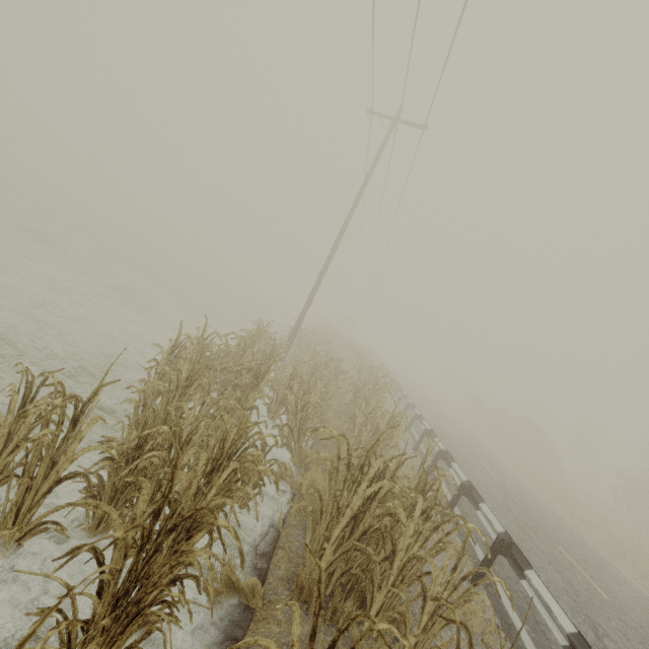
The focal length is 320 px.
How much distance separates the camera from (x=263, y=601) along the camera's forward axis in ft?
11.2

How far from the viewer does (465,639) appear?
4211 mm

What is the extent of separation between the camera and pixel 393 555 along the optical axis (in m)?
3.49

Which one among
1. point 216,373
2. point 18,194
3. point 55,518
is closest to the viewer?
point 55,518

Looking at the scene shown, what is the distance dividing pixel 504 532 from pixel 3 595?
22.4 feet

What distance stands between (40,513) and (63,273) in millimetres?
10442

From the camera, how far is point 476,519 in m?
7.87

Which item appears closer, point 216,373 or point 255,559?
point 255,559

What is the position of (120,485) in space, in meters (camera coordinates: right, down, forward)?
(-2.03, 1.60, 3.22)

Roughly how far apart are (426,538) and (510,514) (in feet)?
26.8

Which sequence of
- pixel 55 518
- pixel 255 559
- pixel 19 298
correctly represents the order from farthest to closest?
pixel 19 298 → pixel 255 559 → pixel 55 518

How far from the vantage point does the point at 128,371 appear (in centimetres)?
707

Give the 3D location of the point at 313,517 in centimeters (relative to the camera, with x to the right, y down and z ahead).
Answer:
(-15, 274, 461)

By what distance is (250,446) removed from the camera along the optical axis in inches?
146

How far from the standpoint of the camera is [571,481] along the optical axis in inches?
1201

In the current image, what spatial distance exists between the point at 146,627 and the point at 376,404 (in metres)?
7.66

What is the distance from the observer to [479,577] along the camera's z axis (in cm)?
547

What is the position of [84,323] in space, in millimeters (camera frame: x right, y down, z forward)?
(-6045, -13, 8180)

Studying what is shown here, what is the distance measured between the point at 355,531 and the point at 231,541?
1714 mm

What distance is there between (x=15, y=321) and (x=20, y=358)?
1596mm

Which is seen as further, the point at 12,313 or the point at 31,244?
the point at 31,244

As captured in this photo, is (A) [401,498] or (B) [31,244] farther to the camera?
(B) [31,244]

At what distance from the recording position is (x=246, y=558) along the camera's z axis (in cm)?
401
